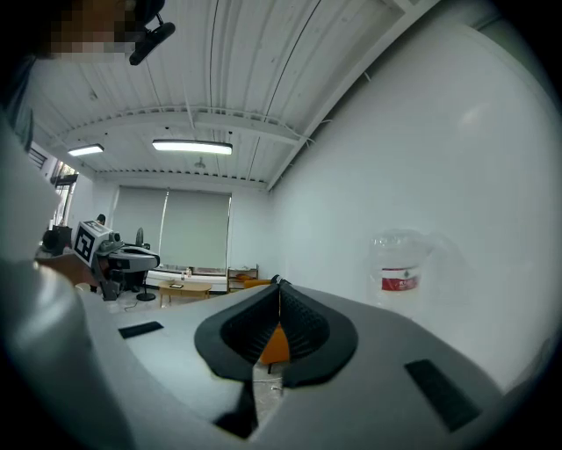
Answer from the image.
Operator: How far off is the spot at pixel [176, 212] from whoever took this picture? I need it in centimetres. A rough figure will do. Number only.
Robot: 266
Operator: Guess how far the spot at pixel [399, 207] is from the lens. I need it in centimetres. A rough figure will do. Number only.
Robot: 62
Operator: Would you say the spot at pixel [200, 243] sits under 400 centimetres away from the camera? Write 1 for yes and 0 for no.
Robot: 1
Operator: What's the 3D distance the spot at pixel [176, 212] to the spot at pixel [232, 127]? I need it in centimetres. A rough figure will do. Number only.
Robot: 251
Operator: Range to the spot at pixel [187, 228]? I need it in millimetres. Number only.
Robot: 2702
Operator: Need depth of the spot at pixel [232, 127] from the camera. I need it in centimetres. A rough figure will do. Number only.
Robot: 134
